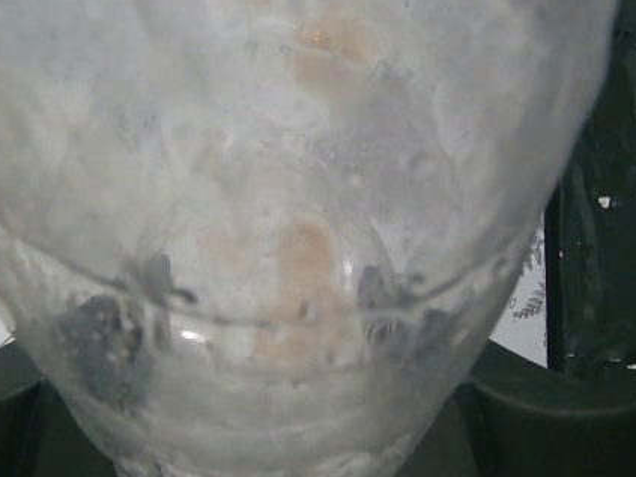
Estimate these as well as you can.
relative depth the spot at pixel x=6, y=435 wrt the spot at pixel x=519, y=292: -9 inches
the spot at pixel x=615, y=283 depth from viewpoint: 11 inches
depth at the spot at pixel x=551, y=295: 11 inches
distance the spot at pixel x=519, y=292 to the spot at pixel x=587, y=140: 3 inches
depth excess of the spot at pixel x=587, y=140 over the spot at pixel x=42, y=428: 9 inches
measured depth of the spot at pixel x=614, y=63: 12 inches
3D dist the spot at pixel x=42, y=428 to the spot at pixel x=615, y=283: 11 inches
